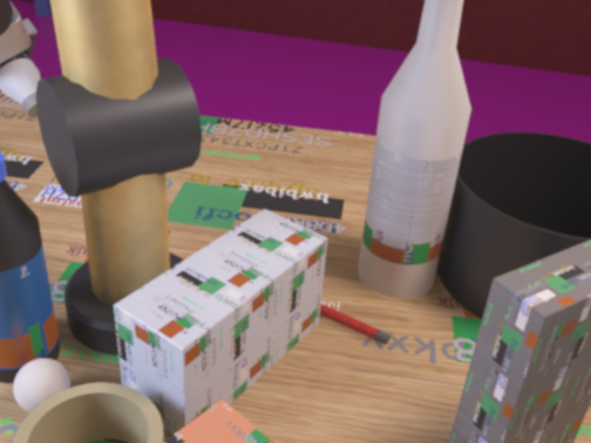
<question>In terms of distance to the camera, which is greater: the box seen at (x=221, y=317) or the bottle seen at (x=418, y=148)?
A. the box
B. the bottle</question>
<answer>B</answer>
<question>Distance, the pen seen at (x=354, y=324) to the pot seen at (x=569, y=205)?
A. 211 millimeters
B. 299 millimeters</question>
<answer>B</answer>
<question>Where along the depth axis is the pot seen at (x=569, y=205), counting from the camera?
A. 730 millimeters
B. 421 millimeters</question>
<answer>A</answer>
